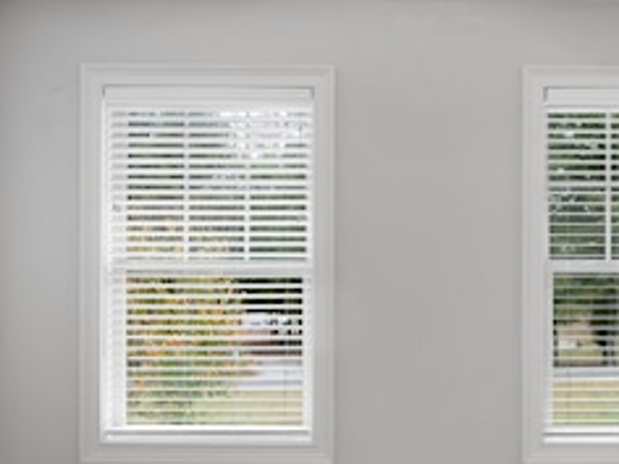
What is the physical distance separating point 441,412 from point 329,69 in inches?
61.7

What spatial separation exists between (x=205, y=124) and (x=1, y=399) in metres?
1.49

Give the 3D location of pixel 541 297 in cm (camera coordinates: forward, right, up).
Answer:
(388, 101, -28)

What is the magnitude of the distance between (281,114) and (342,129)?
0.28 metres

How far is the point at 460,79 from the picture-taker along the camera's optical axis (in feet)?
13.2

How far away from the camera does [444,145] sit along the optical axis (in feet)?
13.1

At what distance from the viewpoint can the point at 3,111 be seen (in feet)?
14.0

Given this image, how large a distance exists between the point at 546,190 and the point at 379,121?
79 centimetres

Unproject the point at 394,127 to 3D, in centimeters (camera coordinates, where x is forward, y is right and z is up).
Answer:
(403, 38, 45)

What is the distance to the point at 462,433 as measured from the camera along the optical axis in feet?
12.7

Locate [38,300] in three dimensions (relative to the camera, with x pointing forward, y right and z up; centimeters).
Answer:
(417, -115, -31)

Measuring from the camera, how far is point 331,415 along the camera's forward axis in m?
3.92

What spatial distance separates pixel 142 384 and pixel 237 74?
1.42m

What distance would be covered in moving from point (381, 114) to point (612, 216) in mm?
1108

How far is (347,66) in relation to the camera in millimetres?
4083

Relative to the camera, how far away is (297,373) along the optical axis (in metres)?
4.04

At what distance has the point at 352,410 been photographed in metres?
3.93

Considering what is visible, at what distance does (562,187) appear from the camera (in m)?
3.95
